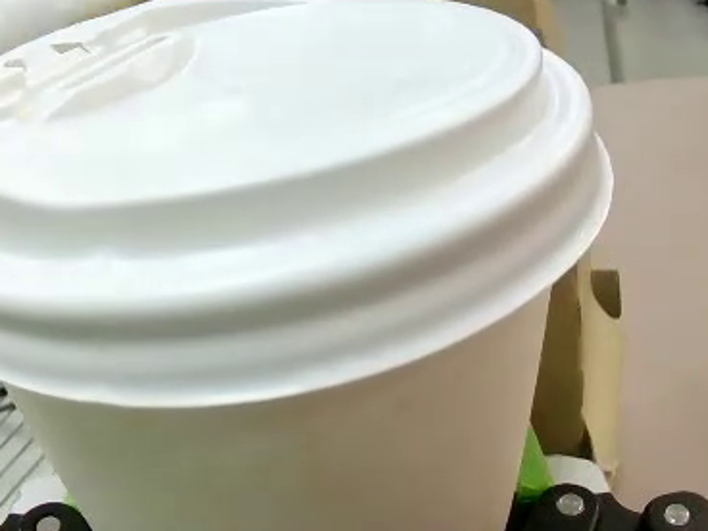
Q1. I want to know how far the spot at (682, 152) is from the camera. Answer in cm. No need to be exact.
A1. Depth: 51 cm.

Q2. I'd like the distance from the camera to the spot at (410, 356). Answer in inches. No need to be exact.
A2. Approximately 2 in.

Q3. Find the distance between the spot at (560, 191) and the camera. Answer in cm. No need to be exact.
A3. The spot at (560, 191) sits about 7 cm away.

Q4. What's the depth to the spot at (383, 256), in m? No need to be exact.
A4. About 0.06 m from the camera.

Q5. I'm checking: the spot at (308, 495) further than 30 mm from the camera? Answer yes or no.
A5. yes

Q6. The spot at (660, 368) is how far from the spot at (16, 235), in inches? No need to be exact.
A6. I get 13 in.

